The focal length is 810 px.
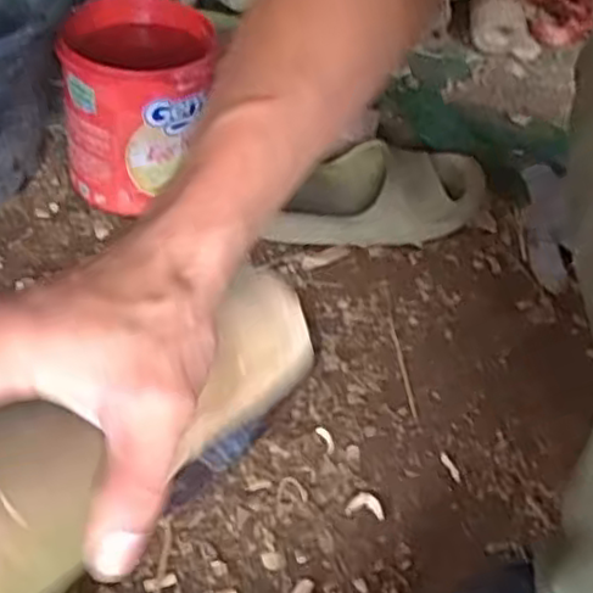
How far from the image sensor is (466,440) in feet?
2.135

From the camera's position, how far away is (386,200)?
0.776 metres

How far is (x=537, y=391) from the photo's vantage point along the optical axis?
69.2 cm

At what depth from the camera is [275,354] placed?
1.243ft

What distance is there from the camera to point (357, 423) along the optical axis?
25.38 inches

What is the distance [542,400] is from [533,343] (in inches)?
2.32

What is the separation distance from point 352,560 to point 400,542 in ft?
0.127

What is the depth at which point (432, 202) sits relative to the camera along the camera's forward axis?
800 mm

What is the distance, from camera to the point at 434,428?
25.67 inches

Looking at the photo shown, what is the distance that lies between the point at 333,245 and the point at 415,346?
0.127 m

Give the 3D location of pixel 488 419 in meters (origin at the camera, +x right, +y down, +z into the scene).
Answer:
(0.150, 0.098, 0.667)

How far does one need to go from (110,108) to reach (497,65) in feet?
1.812

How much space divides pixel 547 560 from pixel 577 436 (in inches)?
10.95

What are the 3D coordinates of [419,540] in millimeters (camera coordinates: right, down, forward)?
(85, 173, 589)

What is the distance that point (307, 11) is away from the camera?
34.0 centimetres

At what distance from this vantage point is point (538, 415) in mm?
677

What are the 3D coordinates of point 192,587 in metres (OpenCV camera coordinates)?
(-0.071, 0.196, 0.542)
